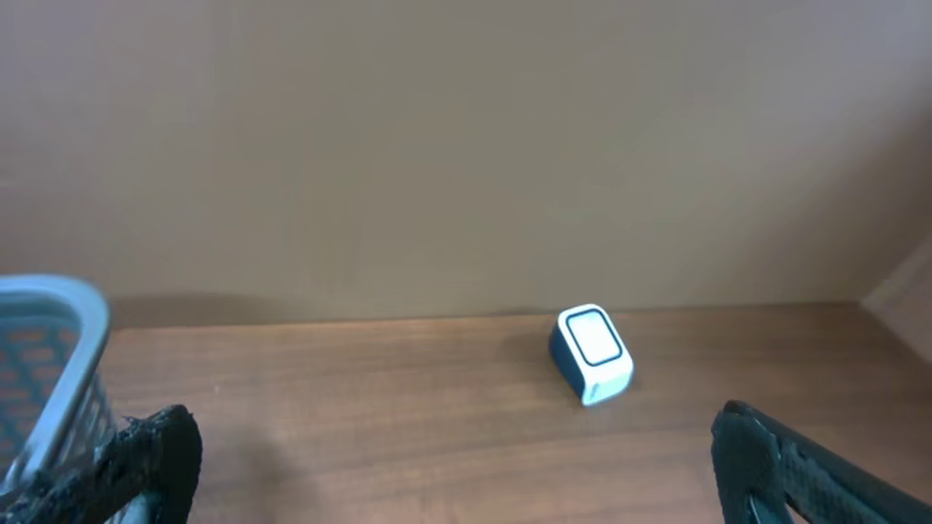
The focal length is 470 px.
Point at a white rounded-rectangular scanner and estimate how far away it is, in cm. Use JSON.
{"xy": [590, 354], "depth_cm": 66.5}
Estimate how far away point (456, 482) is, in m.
0.574
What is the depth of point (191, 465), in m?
0.090
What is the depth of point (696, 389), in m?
0.728
